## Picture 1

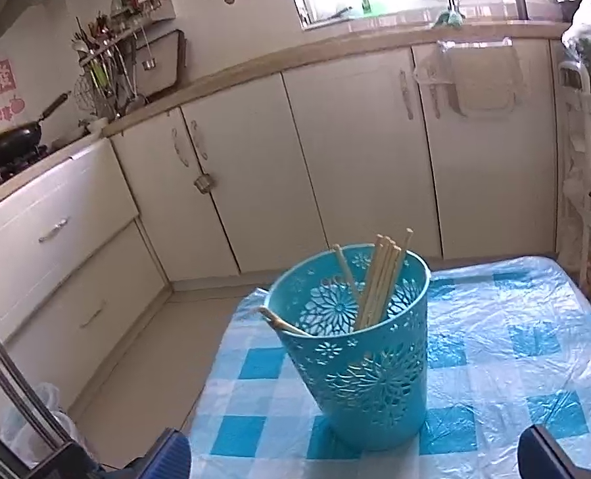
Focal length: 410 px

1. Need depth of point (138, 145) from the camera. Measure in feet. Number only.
4.5
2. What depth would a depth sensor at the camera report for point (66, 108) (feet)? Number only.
5.7
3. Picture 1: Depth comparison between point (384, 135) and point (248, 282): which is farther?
point (248, 282)
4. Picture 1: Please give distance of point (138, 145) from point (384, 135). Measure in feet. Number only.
2.8
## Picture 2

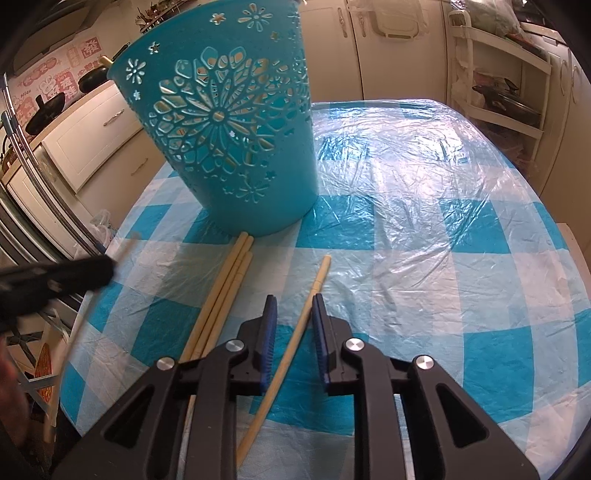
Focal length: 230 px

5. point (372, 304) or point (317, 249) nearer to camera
point (372, 304)
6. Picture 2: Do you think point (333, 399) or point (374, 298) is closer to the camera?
point (333, 399)
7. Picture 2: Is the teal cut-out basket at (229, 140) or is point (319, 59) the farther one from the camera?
point (319, 59)
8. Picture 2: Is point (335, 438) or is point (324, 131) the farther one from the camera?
point (324, 131)
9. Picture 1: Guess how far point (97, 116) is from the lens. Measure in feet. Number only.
5.8
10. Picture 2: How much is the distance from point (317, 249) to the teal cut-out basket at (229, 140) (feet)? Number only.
0.3
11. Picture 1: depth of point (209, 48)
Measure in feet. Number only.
5.4
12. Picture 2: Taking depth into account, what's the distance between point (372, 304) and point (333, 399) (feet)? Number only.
0.2
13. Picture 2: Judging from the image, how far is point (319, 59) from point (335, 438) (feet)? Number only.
3.5
